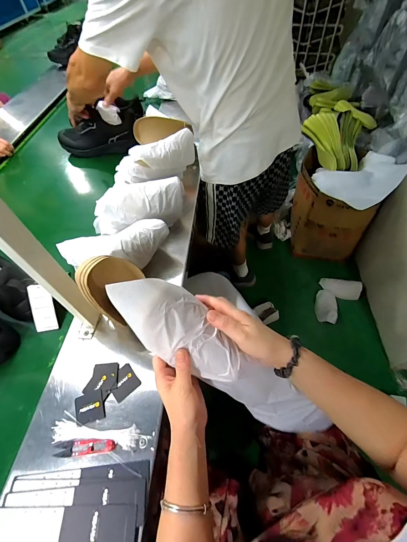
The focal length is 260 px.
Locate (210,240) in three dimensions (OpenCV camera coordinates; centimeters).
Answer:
(2.7, -12.4, 105.4)

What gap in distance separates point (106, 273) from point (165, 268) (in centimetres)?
21.4

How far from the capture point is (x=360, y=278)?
4.604ft

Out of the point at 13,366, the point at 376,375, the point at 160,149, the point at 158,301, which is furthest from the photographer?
the point at 376,375

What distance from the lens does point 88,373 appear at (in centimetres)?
50.2

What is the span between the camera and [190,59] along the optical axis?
1.817 ft

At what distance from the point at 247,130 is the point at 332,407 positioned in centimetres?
63.8

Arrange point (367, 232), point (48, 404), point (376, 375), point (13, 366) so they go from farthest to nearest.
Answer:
point (367, 232)
point (376, 375)
point (13, 366)
point (48, 404)

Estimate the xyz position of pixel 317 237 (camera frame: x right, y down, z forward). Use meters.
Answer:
(0.606, -0.180, 1.362)

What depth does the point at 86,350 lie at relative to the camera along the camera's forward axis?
1.737 ft

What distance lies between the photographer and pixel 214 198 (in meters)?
0.89

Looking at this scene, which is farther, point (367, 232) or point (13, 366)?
point (367, 232)

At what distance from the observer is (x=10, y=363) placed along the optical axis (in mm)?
558

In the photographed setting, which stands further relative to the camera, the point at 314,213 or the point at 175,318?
the point at 314,213

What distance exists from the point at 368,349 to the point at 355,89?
1.64 metres

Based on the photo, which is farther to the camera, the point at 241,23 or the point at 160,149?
the point at 160,149

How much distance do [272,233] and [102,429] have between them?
130.6 cm

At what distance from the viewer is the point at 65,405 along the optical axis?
47.3 cm

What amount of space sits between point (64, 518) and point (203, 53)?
2.813ft

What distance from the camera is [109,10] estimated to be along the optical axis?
0.49 metres

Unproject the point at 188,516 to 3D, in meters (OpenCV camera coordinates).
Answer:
(-0.018, 0.303, 0.316)

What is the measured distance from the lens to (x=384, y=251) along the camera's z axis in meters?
1.19

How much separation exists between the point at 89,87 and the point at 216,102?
12.24 inches
